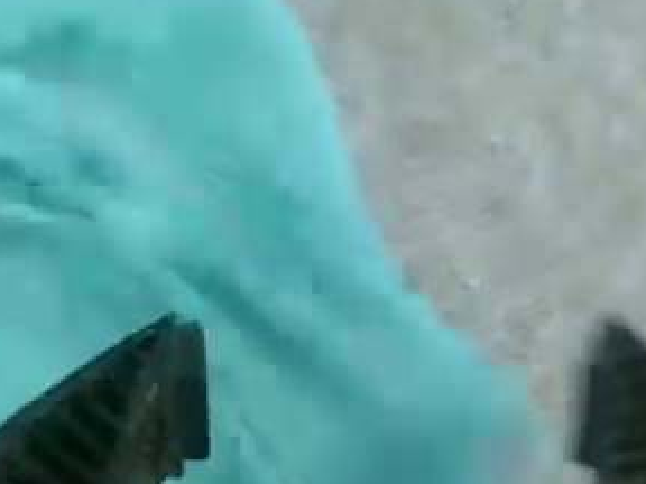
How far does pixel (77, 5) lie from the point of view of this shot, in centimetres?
14.4 cm
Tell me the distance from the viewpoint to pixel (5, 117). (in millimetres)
139 mm
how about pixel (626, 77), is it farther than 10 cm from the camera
Yes
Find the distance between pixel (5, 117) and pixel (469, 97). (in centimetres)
9.1 cm
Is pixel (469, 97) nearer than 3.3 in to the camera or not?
No
